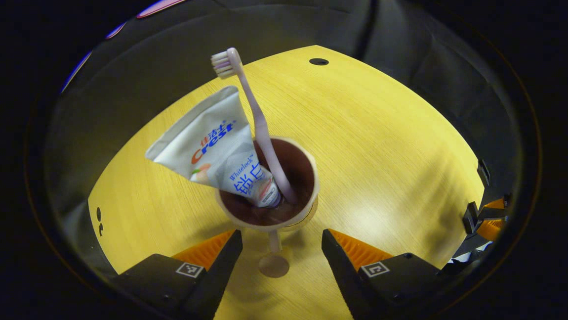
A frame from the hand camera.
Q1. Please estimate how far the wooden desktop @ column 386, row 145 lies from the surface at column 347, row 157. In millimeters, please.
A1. They're about 88 millimeters apart.

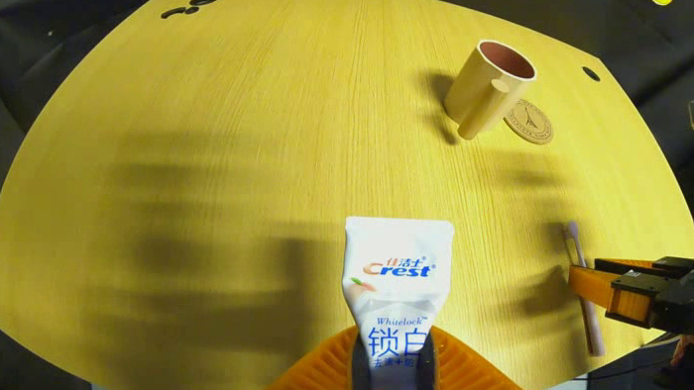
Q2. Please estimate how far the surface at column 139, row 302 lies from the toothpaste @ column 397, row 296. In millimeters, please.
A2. They're about 230 millimeters apart.

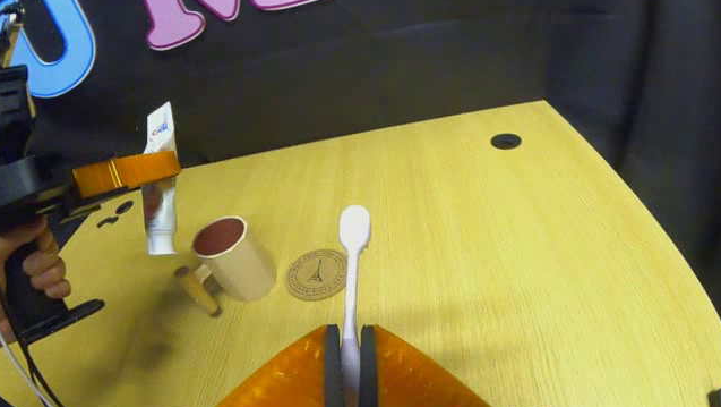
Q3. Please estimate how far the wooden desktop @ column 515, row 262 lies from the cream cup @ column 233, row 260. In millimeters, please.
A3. They're about 325 millimeters apart.

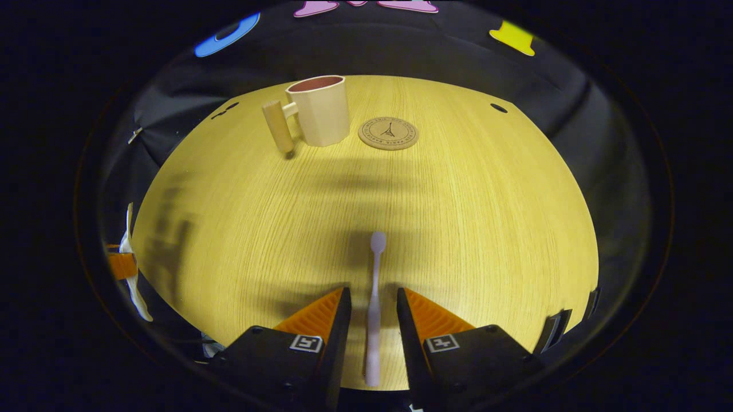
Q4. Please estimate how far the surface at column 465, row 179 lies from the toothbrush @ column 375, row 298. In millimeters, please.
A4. They're about 185 millimeters apart.

